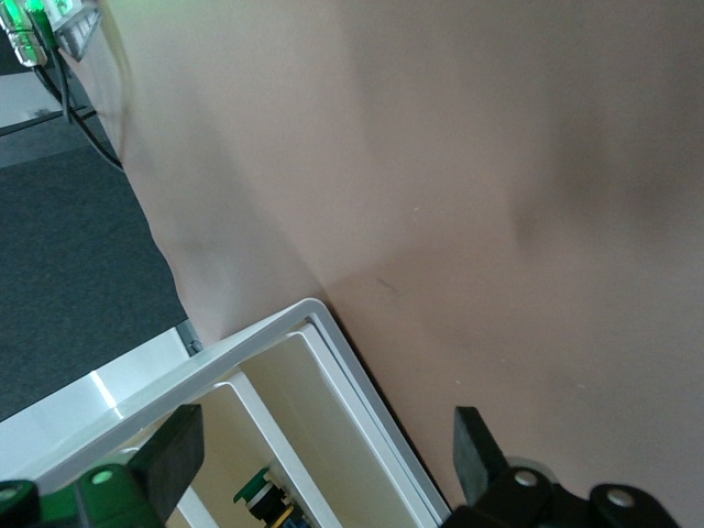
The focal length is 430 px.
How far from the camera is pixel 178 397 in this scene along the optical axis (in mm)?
272

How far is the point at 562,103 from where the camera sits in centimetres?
15.5

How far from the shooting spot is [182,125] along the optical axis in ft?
1.307

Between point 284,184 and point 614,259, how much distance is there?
8.77 inches

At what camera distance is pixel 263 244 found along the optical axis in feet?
1.265

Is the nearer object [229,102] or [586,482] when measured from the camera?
[586,482]

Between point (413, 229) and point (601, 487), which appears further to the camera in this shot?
point (413, 229)

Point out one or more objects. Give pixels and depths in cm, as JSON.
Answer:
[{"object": "green-capped button", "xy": [261, 491], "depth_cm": 37.9}]

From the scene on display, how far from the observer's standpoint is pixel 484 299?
0.741 ft

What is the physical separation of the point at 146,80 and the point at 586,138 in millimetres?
407

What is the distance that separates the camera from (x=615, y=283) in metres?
0.171

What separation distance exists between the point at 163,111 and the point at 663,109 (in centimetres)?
41.4

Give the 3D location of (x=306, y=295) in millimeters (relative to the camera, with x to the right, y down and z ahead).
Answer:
(-43, 23, 371)

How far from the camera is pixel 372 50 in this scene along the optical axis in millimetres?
205

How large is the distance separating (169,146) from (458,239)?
1.147 ft

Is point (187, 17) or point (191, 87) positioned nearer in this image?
point (187, 17)

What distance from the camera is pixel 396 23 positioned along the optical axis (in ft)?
0.620

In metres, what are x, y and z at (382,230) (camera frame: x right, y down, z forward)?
(0.016, -0.023, 0.260)
